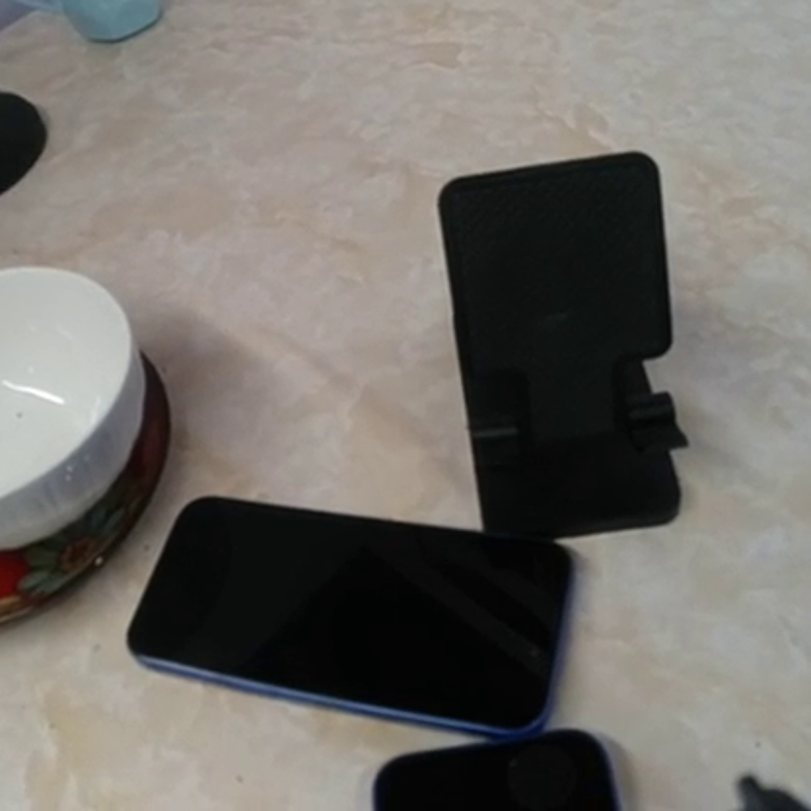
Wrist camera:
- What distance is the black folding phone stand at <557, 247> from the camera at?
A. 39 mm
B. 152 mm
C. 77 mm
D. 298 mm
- D
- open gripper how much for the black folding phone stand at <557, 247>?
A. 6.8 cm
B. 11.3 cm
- A
